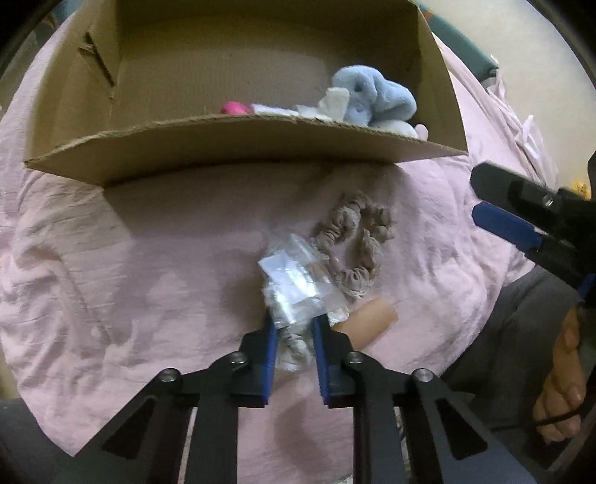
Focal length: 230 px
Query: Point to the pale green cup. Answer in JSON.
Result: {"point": null}
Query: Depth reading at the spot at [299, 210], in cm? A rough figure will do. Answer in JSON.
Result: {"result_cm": 16}
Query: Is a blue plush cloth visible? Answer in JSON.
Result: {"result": true}
